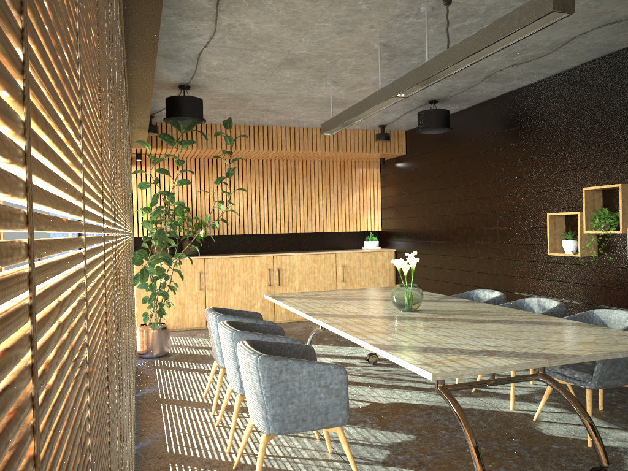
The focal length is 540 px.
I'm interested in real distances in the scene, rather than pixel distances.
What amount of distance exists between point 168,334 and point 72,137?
736 centimetres

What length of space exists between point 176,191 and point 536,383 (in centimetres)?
686

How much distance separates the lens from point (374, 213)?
11.2 meters

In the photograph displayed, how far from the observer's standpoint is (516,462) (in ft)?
12.7

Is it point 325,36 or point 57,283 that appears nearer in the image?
point 57,283

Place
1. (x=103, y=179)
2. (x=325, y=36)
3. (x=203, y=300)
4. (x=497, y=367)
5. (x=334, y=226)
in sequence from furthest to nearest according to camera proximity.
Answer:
(x=334, y=226) > (x=203, y=300) > (x=325, y=36) > (x=497, y=367) > (x=103, y=179)

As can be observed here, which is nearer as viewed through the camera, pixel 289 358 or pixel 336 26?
pixel 289 358

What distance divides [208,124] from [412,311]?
5494 millimetres

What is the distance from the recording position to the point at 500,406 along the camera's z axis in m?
5.07

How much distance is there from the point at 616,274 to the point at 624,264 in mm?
145

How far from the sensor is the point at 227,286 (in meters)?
9.67

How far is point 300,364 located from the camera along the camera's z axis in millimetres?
3389

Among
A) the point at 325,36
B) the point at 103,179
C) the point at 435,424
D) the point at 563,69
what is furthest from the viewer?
the point at 563,69

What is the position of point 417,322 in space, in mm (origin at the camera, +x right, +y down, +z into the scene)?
(832, 699, 4350)

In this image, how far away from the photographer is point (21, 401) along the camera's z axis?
0.28 meters

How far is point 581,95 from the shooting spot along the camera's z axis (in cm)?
616

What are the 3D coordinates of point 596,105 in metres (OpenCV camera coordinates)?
(3.10, -1.43, 5.98)

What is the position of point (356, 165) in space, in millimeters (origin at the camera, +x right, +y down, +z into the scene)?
(855, -1429, 11070)

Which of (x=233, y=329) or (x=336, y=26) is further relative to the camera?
(x=336, y=26)

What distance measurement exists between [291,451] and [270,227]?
261 inches

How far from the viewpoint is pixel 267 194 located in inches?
416

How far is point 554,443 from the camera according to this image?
165 inches

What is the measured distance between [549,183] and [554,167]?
20 centimetres
